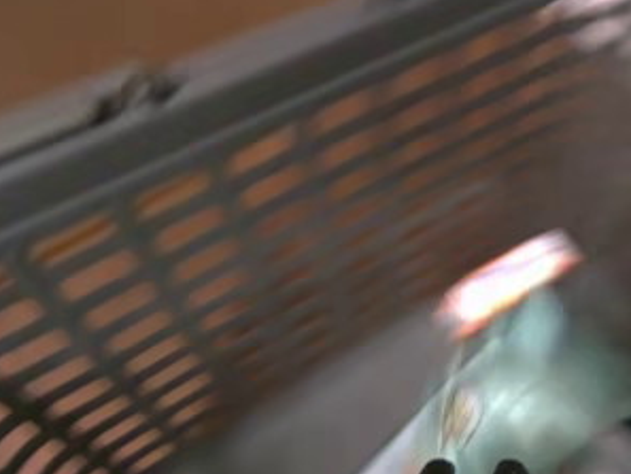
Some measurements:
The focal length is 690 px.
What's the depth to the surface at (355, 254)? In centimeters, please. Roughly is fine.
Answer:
About 36 cm from the camera.
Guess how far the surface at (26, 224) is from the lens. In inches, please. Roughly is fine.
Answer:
About 9 in from the camera.
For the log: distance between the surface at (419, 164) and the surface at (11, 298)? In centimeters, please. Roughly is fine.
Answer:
Best guess: 17 cm.
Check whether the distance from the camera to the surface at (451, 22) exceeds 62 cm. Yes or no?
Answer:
No
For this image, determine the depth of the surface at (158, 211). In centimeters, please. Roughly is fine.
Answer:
It's roughly 25 cm from the lens.
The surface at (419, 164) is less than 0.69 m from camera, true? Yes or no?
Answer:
Yes
